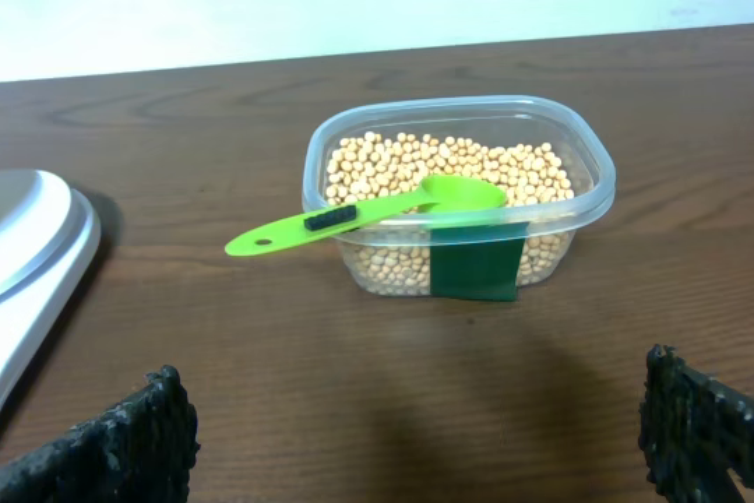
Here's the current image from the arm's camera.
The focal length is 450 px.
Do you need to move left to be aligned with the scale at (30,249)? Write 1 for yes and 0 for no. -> 1
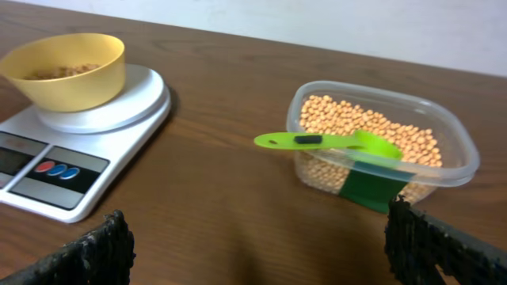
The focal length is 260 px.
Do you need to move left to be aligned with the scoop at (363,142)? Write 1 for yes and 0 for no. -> 0
